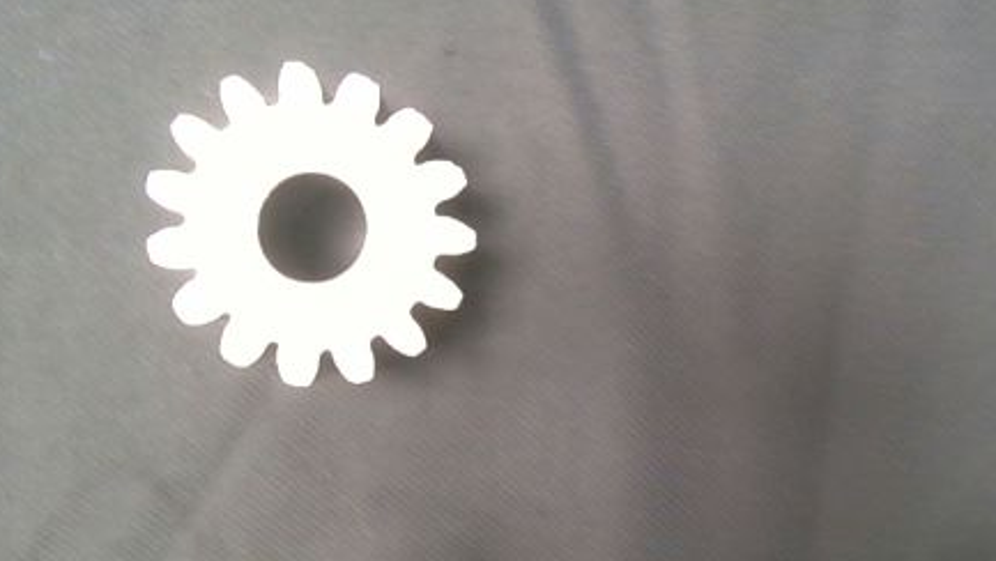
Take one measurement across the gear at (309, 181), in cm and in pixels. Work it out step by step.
Actual size ≈ 4.3 cm
Opposite edges: (305, 64), (316, 372)
Size in pixels = sqrt((316 - 305)^2 + (372 - 64)^2) = 308 px
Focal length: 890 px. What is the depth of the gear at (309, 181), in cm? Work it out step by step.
Distance = focal length * actual size / size in pixels = 890 * 4.3 / 308 = 12.4 cm
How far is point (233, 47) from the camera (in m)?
0.14
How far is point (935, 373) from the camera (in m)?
0.16
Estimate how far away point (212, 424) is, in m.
0.15
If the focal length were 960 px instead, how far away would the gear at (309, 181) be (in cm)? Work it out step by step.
Distance = focal length * actual size / size in pixels = 960 * 4.3 / 308 = 13.4 cm
